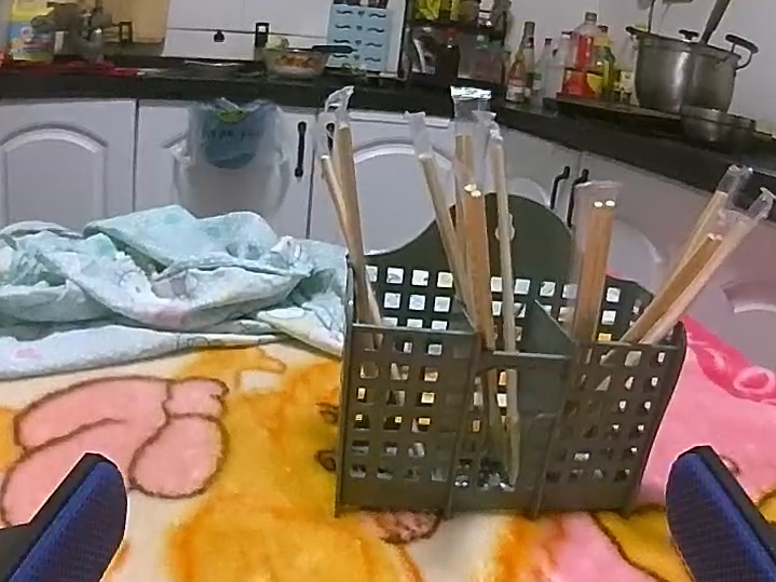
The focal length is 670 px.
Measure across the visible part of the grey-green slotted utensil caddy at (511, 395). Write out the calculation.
Physical span ≈ 17.5 cm
Edge pixels: (504, 509), (524, 198)
Span in the image = sqrt((524 - 504)^2 + (509 - 198)^2) = 312 px
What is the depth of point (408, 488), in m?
0.34
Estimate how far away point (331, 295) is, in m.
0.58
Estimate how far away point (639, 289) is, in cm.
37.9
